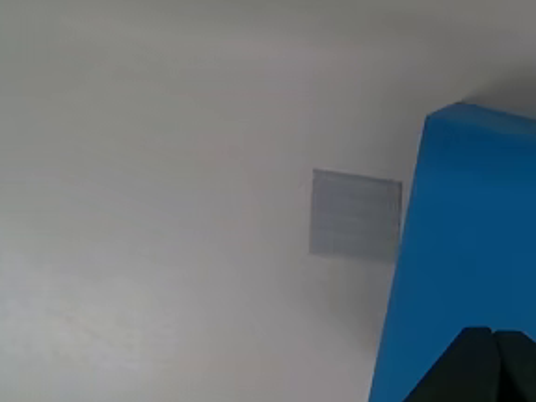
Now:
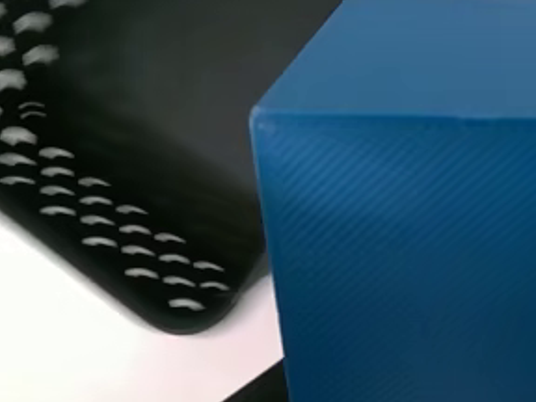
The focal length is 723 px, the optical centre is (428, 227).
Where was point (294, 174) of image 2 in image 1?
moved
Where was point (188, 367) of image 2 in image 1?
out of view
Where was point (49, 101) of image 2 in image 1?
out of view
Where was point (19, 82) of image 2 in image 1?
out of view
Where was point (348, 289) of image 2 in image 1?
moved
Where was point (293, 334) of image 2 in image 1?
on the gripper
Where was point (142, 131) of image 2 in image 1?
out of view
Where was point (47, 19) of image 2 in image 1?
out of view
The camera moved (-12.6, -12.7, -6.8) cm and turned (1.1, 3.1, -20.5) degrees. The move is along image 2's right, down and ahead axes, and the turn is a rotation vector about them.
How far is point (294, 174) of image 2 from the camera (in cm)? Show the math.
Match in image 1: it moved, so can't triangulate
Depth ≈ 5.7 cm
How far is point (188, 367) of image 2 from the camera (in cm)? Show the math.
Match in image 1: out of view, so can't triangulate
Depth ≈ 29.6 cm
